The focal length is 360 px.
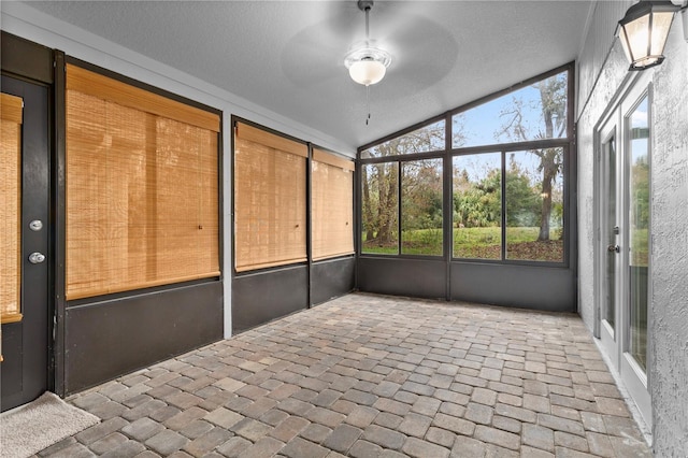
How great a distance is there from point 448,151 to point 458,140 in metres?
0.22

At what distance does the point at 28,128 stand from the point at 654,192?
3.90 metres

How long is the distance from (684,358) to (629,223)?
1448 millimetres

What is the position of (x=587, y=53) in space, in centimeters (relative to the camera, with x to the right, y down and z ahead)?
(271, -196, 397)

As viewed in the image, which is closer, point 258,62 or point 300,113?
point 258,62

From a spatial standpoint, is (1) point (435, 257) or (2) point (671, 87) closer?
(2) point (671, 87)

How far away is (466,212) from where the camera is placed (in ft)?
18.2

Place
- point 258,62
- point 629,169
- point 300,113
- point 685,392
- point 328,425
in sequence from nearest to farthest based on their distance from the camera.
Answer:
1. point 685,392
2. point 328,425
3. point 629,169
4. point 258,62
5. point 300,113

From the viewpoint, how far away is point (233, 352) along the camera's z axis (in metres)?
3.47

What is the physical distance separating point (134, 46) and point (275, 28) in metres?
1.16

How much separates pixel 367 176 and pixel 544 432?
492 cm

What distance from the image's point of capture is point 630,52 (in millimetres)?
1680

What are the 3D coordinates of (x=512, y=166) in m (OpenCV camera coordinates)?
(2.49, -0.93, 5.27)

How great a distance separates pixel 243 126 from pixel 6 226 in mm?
2309

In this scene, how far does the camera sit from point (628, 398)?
97.0 inches

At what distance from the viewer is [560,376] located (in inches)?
113

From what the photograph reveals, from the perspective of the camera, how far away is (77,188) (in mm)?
2631

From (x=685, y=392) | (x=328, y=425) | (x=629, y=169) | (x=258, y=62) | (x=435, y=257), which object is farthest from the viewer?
(x=435, y=257)

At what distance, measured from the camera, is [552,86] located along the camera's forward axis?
5020mm

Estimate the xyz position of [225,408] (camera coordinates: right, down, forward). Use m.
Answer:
(-0.81, 1.22, 2.42)

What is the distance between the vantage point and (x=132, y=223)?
299 cm

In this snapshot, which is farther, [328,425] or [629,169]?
[629,169]

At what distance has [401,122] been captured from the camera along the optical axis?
18.6ft
